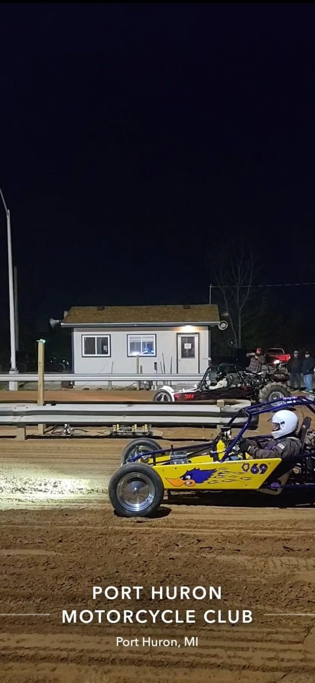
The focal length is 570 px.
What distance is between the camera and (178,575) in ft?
15.3

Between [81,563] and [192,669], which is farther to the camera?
[81,563]

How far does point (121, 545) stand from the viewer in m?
5.40

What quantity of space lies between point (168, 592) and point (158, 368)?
2248 centimetres

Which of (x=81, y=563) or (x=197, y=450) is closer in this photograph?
(x=81, y=563)

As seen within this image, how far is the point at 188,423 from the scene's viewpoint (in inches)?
402

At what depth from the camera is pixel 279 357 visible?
3065cm

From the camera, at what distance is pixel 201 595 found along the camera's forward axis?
4.36 metres

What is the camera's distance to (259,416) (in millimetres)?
13561

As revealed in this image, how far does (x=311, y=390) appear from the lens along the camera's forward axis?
19.2m

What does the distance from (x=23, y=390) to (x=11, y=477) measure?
14.8 metres

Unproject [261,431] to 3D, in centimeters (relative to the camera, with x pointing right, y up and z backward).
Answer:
(217, -187, -1180)

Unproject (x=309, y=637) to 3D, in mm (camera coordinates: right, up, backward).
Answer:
(1029, -1997, -3742)

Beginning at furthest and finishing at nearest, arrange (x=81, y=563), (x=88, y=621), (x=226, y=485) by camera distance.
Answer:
(x=226, y=485) → (x=81, y=563) → (x=88, y=621)

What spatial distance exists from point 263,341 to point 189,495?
121 ft

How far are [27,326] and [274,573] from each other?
4530cm

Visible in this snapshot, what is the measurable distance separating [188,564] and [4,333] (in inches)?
1733

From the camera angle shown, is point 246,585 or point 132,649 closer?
point 132,649

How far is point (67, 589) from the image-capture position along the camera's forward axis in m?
4.43

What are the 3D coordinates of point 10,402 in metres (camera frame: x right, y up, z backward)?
(-3.15, -1.32, -12.21)

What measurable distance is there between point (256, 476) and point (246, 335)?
36.8m

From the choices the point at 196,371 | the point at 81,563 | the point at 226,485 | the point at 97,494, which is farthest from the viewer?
the point at 196,371

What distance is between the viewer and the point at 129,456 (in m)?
7.21
